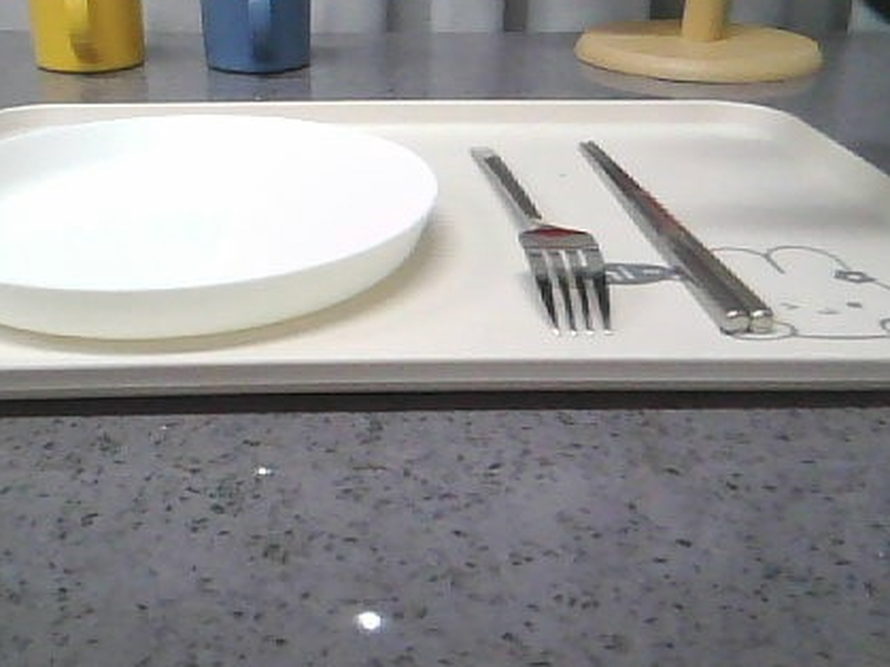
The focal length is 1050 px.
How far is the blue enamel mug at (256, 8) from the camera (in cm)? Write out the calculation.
Real size ~ 6.4 cm
Edge pixels: (202, 8), (309, 8)
Apparent size = 309 - 202 = 107 px
Depth = focal length * real size / apparent size = 1050 * 6.4 / 107 = 62.8 cm
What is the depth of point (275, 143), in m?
0.441
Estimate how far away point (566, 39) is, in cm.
77.8
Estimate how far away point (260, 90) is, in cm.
63.7
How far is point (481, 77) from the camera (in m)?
0.779
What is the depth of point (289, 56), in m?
0.638
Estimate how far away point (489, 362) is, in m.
0.260
